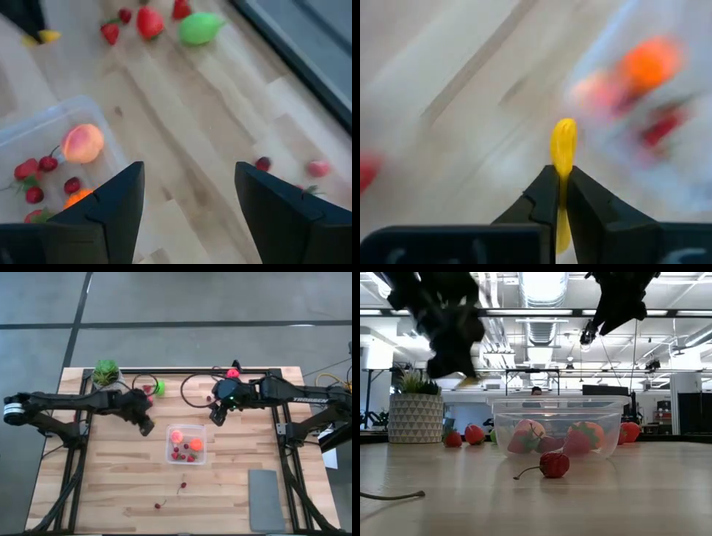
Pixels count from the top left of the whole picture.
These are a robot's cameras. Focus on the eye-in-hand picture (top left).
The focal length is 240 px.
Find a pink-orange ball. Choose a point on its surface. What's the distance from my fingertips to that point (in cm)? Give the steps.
Where the fingertips would meet: pixel (197, 172), depth ≈ 10.9 cm
Pink-orange ball: pixel (83, 143), depth ≈ 30.3 cm
Ahead = object depth - fingertip depth = 30.3 - 10.9 = 19.4 cm
Right of the fingertips ≈ -12.5 cm
Down from the fingertips ≈ -0.3 cm
Distance = sqrt(ahead^2 + right^2 + down^2) = sqrt(19.4^2 + (-12.5)^2 + (-0.3)^2) = 23.1 cm
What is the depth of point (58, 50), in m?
0.41
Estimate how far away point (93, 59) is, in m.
0.40
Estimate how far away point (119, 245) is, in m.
0.07
